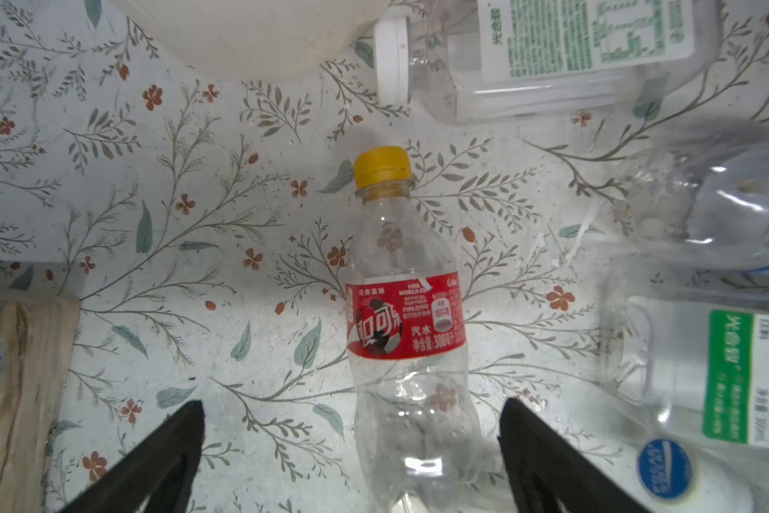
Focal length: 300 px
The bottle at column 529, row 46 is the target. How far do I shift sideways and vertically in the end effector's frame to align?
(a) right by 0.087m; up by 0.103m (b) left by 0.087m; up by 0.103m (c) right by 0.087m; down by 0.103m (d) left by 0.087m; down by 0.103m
(a)
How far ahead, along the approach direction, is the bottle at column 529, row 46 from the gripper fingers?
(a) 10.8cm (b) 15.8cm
(a)
